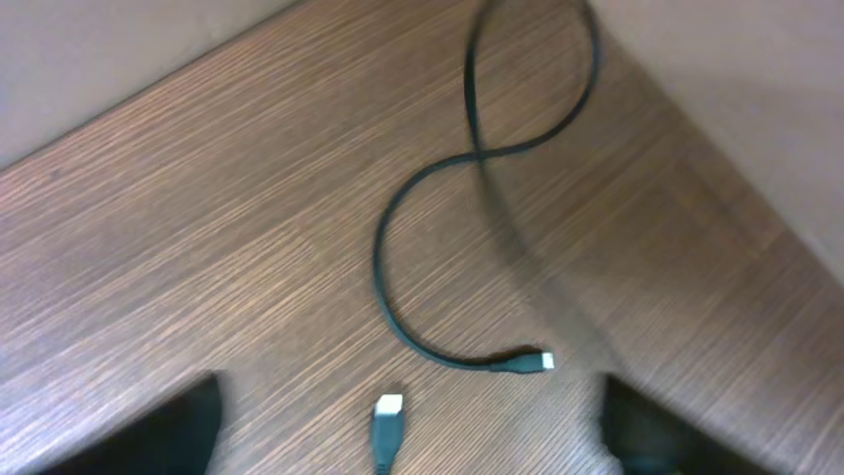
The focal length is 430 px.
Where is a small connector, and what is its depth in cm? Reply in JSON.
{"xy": [529, 363], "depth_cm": 29.5}
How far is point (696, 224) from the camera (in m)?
0.346
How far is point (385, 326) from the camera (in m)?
0.289
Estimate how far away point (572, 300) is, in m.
0.314
